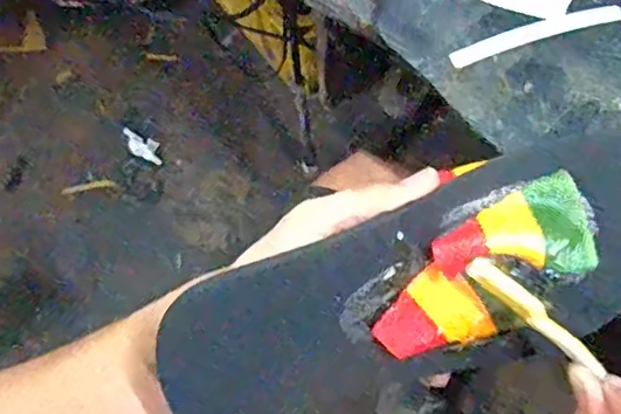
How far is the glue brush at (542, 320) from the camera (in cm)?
31.4
